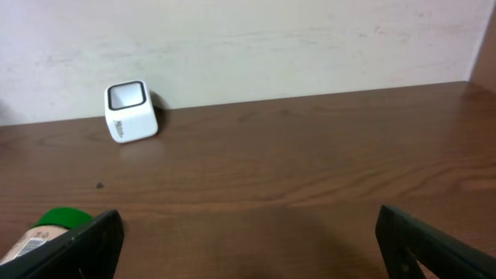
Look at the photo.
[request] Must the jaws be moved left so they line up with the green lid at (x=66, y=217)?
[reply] Yep
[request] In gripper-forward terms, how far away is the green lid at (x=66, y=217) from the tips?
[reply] 0.120 meters forward.
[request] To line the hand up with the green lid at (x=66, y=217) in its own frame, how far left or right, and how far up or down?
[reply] 0.180 meters left, then 0.104 meters down.
